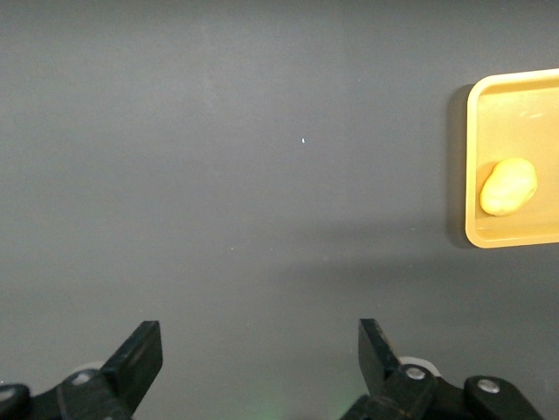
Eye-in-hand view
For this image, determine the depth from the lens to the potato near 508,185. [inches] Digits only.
19.9
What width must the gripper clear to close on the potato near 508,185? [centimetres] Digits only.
6.7
